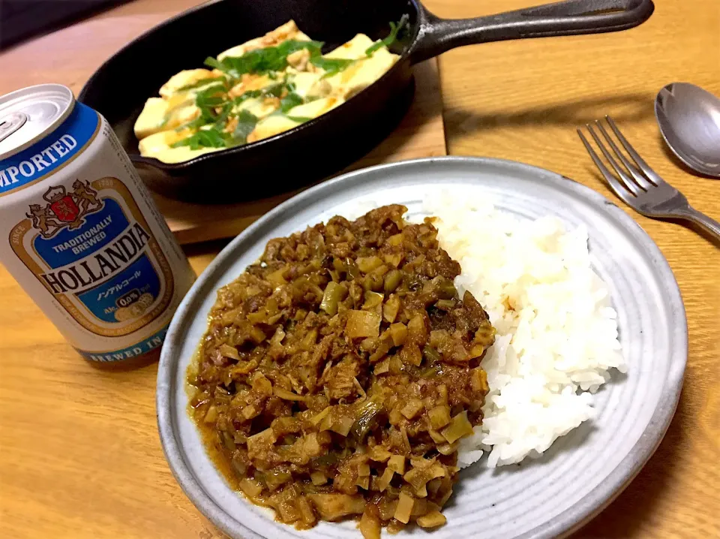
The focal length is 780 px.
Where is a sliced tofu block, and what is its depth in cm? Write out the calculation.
Location: (267, 40)
Edge pixels: (217, 56), (299, 30)
Size in the image = √((299 − 217)² + (56 − 30)²) = 86 px
Real size ≈ 5.3 cm
Distance = focal length × real size ÷ size in the image = 780 × 5.3 ÷ 86 = 48.1 cm
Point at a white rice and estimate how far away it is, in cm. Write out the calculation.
Location: (532, 325)
Edge pixels: (511, 217), (550, 444)
Size in the image = √((550 − 511)² + (444 − 217)²) = 230 px
Real size ≈ 9.0 cm
Distance = focal length × real size ÷ size in the image = 780 × 9.0 ÷ 230 = 30.5 cm
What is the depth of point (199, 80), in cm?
46.8
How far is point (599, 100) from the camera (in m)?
0.414
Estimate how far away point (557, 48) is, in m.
0.454
